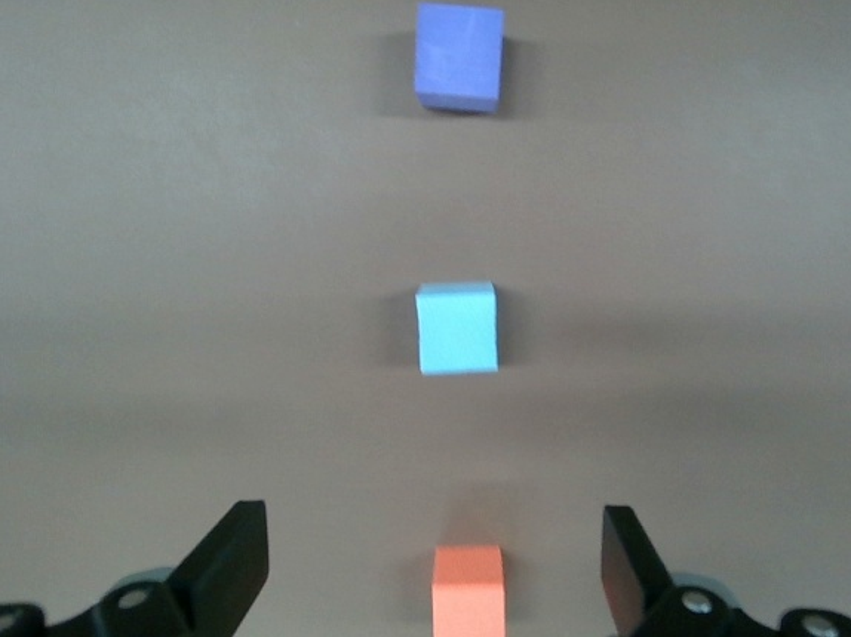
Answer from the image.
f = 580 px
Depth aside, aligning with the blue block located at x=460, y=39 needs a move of 0 centimeters right and 22 centimeters up.
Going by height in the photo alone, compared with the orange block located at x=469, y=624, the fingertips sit higher.
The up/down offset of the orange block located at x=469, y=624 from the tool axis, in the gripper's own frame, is 24 centimeters down.
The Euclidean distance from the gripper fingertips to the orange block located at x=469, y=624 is 38 centimeters.
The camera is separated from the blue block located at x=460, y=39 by 40 centimeters.
